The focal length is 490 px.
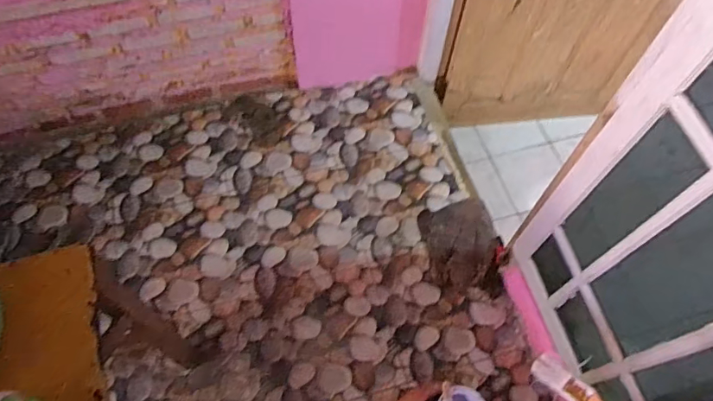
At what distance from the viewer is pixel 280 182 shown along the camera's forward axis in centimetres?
182.9

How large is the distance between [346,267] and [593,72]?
140.0cm

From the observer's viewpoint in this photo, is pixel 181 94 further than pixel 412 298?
Yes

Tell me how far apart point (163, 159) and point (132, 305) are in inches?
24.83

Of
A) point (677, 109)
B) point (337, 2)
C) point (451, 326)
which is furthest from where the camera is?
point (337, 2)

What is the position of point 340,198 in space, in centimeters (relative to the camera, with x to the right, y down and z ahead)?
(-5.6, -0.5, 177.0)

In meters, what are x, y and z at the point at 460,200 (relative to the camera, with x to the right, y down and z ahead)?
(0.377, 0.004, 1.760)

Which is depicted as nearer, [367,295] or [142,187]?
[367,295]

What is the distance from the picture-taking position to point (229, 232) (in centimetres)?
173.3

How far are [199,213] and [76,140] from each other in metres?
0.646

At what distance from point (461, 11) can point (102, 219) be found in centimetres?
151.5

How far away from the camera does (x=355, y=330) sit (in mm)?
1540

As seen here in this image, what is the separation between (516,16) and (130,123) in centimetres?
154.1

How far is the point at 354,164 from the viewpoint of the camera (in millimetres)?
1881

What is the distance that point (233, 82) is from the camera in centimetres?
194.6

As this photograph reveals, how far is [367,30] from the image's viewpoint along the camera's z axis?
1.876m

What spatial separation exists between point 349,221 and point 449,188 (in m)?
0.397

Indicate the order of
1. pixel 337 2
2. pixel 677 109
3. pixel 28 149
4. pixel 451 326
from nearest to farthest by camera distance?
1. pixel 677 109
2. pixel 451 326
3. pixel 337 2
4. pixel 28 149

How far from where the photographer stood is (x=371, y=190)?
177.1cm

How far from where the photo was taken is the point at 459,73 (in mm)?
2062

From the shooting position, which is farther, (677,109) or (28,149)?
(28,149)

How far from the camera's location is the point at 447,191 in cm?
179.7

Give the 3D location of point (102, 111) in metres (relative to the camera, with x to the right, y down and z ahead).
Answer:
(-0.965, -0.337, 1.867)
